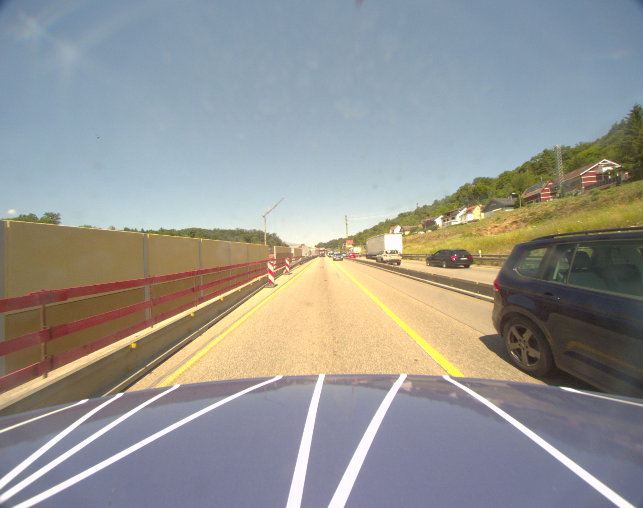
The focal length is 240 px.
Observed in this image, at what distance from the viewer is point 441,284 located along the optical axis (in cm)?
950

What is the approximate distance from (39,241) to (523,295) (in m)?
11.8

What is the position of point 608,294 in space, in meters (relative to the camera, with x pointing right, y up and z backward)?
(3.95, -0.55, -3.30)

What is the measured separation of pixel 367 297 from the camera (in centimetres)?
865

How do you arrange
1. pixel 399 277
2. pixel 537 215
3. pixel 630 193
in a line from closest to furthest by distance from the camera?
1. pixel 399 277
2. pixel 630 193
3. pixel 537 215

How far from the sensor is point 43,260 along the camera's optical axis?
23.6ft

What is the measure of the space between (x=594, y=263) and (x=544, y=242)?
23938mm

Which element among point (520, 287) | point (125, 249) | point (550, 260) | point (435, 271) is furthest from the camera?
point (435, 271)

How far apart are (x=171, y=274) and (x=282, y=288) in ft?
20.8

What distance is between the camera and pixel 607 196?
34997 mm

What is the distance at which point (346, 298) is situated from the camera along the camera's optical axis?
342 inches

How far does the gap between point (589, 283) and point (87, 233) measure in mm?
13097

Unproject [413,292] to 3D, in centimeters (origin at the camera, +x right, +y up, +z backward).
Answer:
(361, -148, -938)

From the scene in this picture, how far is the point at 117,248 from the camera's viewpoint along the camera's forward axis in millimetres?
9770

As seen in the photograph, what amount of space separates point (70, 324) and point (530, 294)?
39.5ft

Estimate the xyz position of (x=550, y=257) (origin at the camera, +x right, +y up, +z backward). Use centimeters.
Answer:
(250, -4, -261)

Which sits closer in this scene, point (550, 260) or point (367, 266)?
point (550, 260)

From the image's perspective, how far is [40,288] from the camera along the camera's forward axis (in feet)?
23.3

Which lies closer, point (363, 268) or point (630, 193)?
point (363, 268)

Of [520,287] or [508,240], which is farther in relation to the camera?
[508,240]

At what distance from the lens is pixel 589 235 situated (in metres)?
16.9

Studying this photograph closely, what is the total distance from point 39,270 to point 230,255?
46.6 ft

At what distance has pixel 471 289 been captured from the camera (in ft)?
12.6
